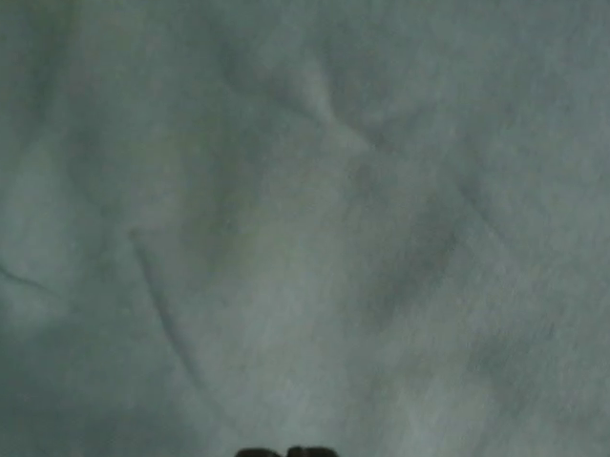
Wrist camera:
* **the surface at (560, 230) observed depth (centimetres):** 17
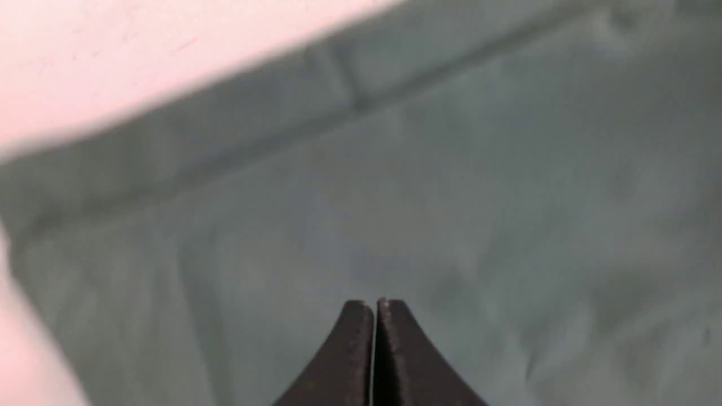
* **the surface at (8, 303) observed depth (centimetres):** 19
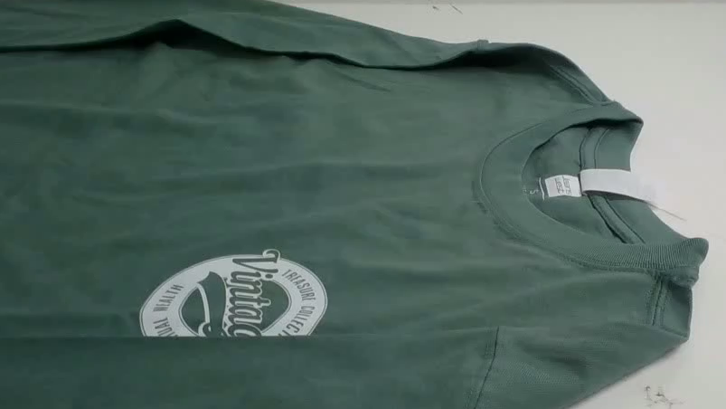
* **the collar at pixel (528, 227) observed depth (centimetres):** 43
